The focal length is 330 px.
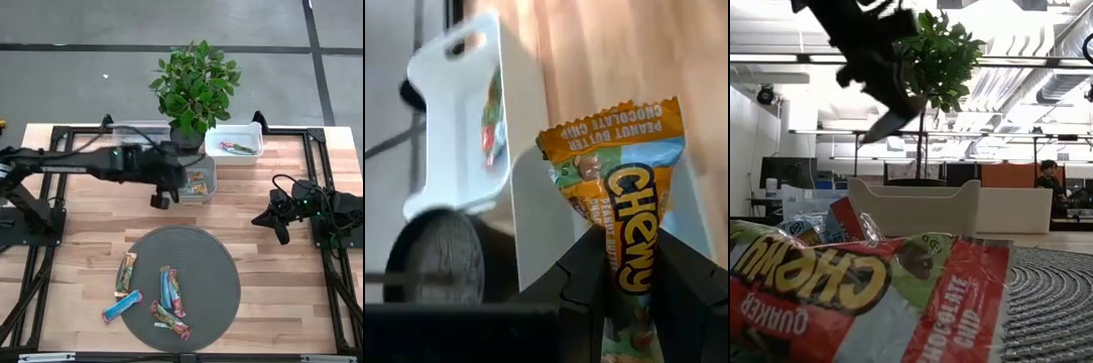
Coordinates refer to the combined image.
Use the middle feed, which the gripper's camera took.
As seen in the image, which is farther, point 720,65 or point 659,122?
point 720,65

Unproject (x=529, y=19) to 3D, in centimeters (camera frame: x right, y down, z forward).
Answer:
(-2.3, -22.6, 46.6)

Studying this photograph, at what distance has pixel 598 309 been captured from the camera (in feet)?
0.22

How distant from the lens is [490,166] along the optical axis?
39.7cm

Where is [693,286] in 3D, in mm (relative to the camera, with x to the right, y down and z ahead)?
(29, 21, 61)

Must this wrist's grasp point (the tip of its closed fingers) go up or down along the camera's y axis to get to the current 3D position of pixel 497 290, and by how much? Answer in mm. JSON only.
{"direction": "down", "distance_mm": 66}

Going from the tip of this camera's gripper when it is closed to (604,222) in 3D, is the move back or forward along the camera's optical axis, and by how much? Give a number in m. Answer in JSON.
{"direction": "back", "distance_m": 0.024}

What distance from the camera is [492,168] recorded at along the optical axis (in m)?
0.40

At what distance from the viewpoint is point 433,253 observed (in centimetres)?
31.7

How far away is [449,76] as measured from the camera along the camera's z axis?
1.418 ft

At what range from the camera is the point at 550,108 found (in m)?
0.39

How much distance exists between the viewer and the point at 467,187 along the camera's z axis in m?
0.42

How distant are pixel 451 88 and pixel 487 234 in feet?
0.78

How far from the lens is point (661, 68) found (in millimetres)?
319

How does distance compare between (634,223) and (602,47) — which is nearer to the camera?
(634,223)

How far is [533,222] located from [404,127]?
6.551 ft

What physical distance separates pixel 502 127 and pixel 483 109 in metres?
0.08

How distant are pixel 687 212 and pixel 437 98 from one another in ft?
1.10

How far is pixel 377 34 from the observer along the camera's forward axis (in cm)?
260.3

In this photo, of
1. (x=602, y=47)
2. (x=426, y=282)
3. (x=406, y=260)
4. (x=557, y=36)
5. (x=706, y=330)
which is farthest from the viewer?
(x=557, y=36)

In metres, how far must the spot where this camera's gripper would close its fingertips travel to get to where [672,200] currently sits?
0.18

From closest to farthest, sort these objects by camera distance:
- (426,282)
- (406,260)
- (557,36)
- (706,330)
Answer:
(706,330) < (426,282) < (406,260) < (557,36)

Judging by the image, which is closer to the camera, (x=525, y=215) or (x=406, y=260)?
(x=525, y=215)

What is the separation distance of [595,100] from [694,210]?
0.17m

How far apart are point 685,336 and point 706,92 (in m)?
0.28

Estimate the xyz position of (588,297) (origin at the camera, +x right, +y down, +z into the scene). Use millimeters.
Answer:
(8, 22, 60)

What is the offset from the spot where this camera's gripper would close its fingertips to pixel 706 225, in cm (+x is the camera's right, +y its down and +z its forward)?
(10.4, 1.7, 14.7)
